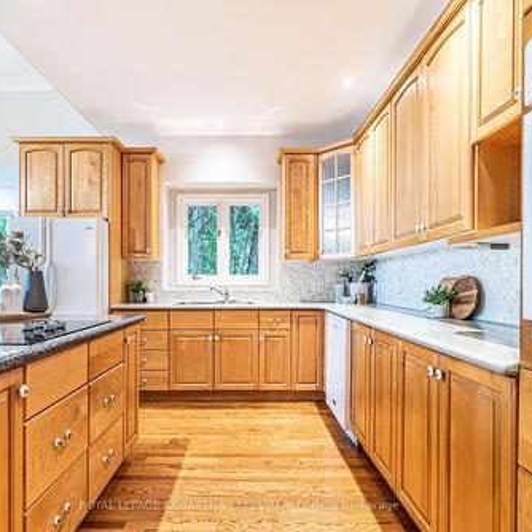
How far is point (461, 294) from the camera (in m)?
2.304
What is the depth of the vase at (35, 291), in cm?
222.5
